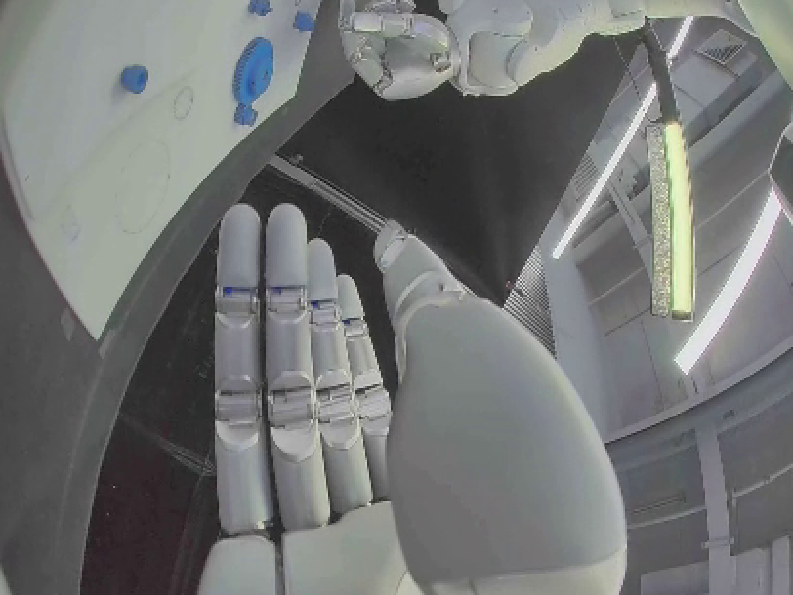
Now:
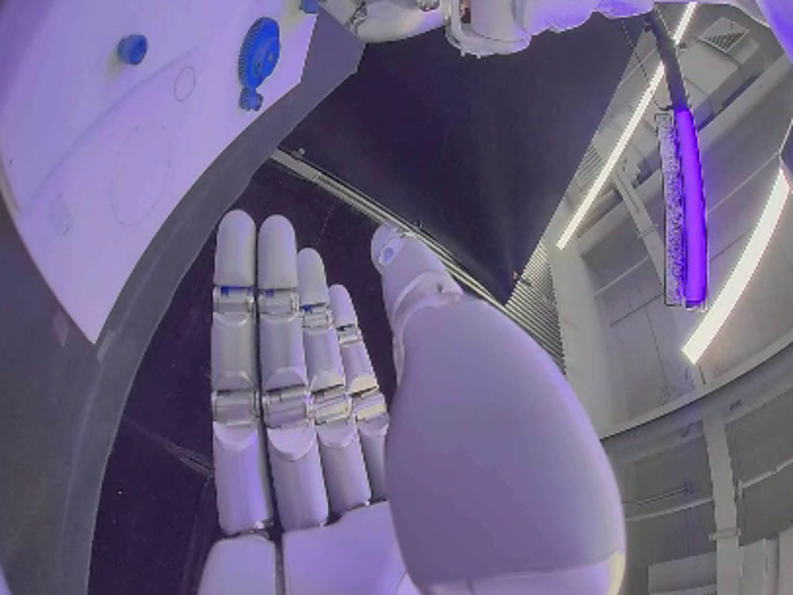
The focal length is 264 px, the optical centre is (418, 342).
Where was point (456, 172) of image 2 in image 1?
[450, 182]
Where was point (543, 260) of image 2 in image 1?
[537, 270]
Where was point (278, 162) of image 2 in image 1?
[275, 168]
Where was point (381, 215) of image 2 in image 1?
[376, 222]
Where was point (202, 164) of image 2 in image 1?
[200, 175]
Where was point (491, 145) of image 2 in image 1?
[485, 155]
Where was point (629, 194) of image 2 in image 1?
[625, 205]
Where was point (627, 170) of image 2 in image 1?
[623, 181]
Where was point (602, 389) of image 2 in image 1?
[595, 398]
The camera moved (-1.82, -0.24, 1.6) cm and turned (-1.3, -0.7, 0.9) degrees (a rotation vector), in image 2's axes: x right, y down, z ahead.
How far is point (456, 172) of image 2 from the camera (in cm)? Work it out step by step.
Match in image 1: (450, 182)
Lens distortion: too large to triangulate
Depth ≈ 106.0 cm
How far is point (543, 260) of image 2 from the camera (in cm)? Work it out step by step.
Match in image 1: (537, 270)
Lens distortion: too large to triangulate
Depth ≈ 195.3 cm
